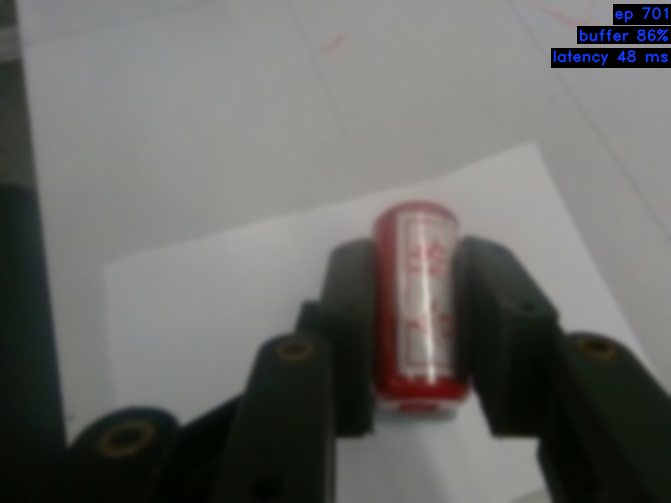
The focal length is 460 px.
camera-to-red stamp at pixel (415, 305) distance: 0.090 m
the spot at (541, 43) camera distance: 0.184 m
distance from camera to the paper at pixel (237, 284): 0.147 m
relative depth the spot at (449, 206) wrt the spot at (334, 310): 0.076 m
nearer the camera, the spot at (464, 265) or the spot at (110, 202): The spot at (464, 265)
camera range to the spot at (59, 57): 0.187 m
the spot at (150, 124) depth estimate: 0.173 m
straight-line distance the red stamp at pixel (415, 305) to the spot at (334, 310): 0.021 m
